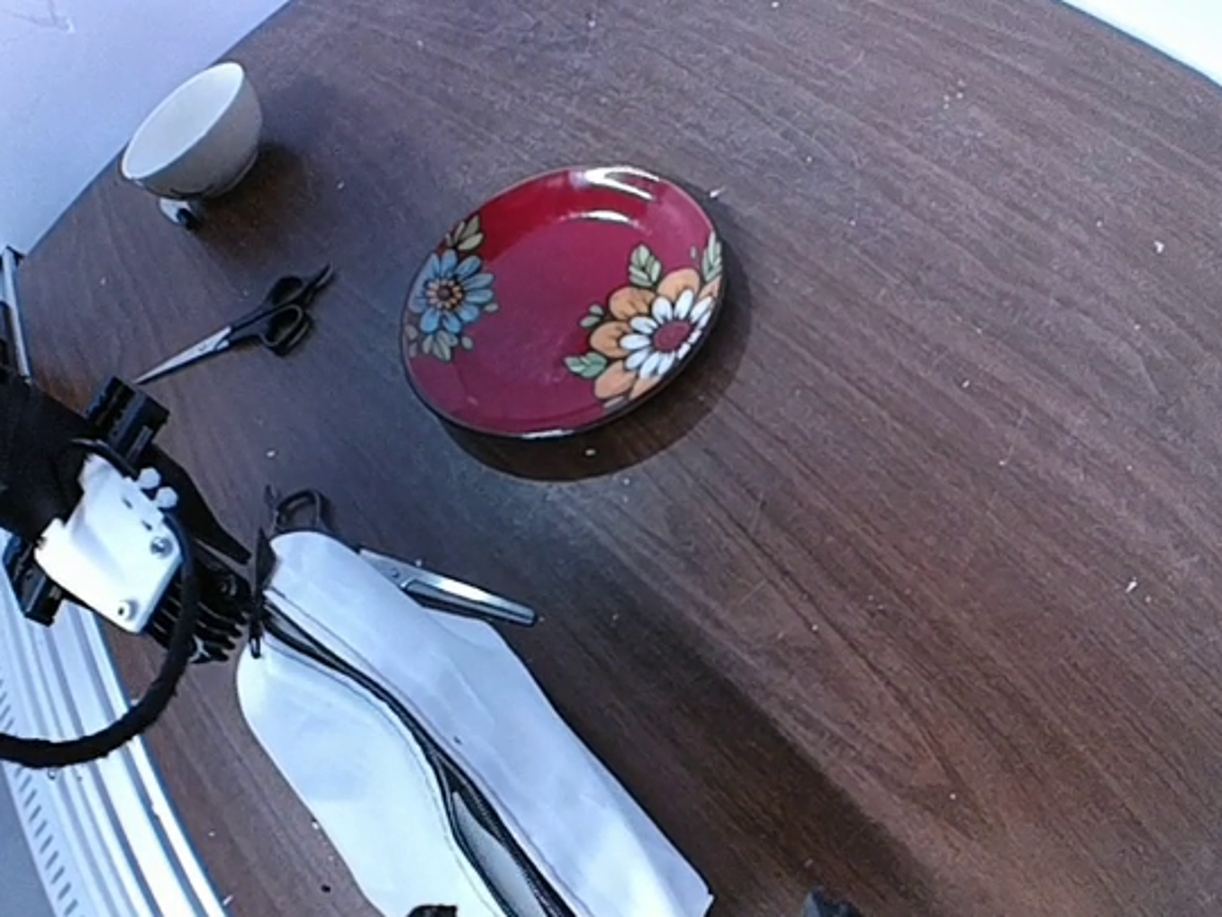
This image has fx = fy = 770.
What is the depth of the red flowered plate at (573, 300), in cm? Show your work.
True size ≈ 15.7 cm
Opposite edges: (416, 394), (706, 213)
Size in the image = √((706 − 416)² + (394 − 213)²) = 342 px
Distance = focal length × true size ÷ size in the image = 770 × 15.7 ÷ 342 = 35.3 cm
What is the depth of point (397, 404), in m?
0.367
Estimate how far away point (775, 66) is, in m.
0.383
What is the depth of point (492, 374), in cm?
34.6
